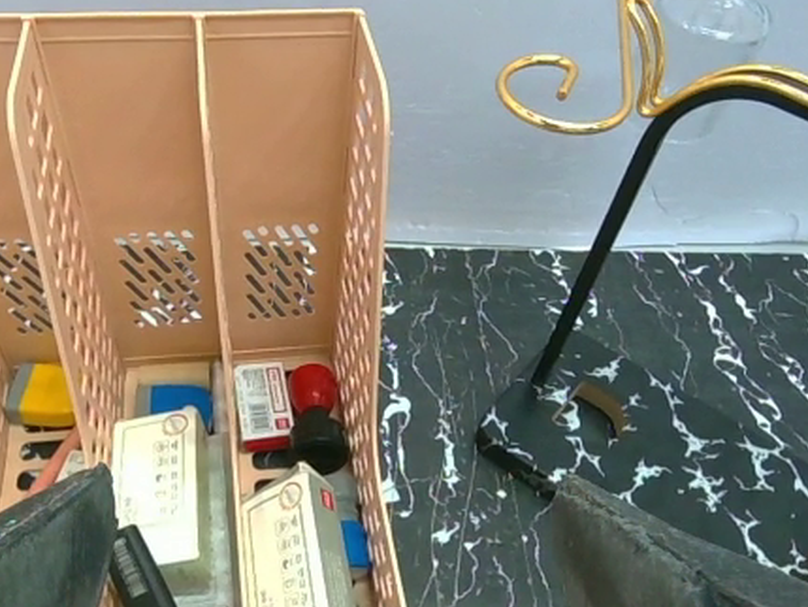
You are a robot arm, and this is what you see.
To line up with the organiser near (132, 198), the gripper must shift left.
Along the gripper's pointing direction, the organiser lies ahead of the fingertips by 28.9 cm.
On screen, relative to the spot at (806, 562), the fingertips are higher.
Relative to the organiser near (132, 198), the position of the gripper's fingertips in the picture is lower.
